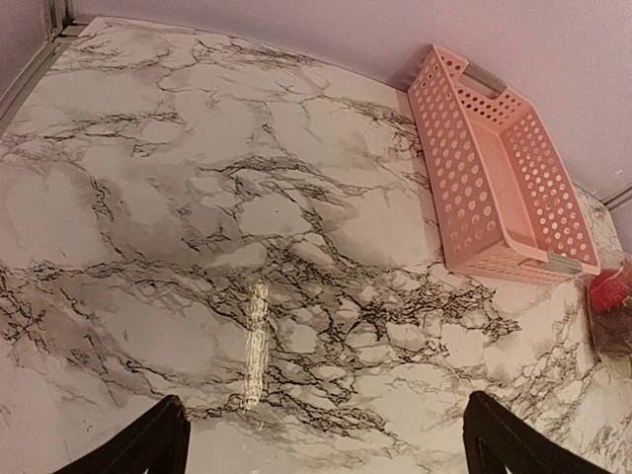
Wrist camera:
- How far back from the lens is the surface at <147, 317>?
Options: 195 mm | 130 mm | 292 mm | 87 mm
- 195 mm
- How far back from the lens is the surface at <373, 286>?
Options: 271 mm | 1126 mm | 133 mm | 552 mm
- 271 mm
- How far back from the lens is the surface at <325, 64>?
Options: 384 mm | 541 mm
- 384 mm
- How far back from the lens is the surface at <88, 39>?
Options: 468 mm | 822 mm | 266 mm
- 266 mm
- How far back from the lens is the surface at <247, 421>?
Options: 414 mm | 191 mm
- 191 mm
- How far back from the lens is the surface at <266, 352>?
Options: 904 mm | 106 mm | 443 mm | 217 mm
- 217 mm
